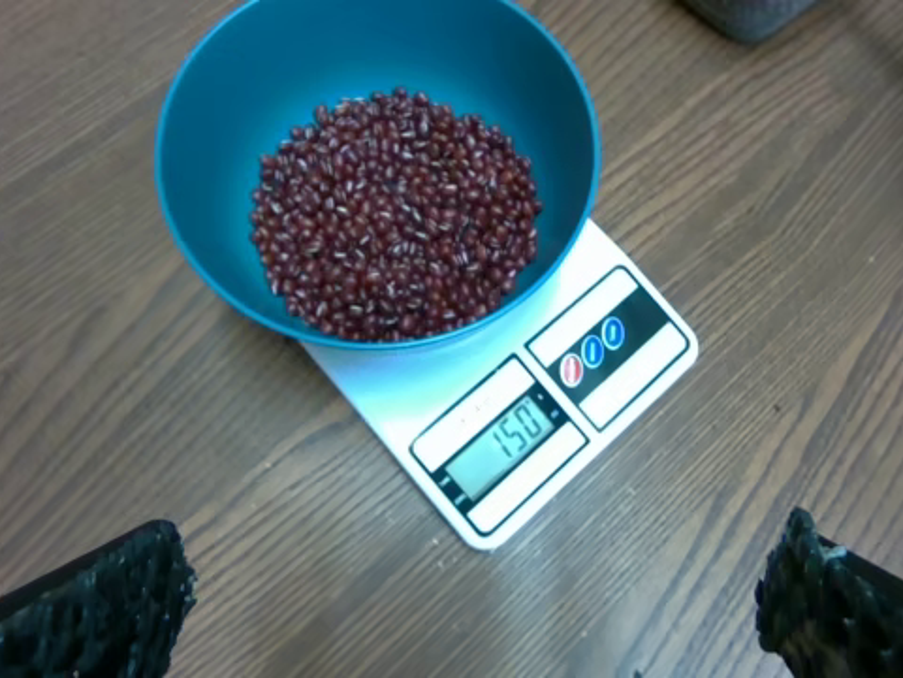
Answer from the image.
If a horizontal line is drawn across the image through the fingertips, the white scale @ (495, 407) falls above it.
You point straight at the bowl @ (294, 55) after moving 87 mm left and 67 mm up.
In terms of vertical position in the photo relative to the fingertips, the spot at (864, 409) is further up.
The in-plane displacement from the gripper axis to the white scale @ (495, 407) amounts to 4 mm right and 83 mm down.
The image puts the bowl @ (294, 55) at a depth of 272 mm.
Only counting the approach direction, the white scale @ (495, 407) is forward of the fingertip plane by 175 mm.
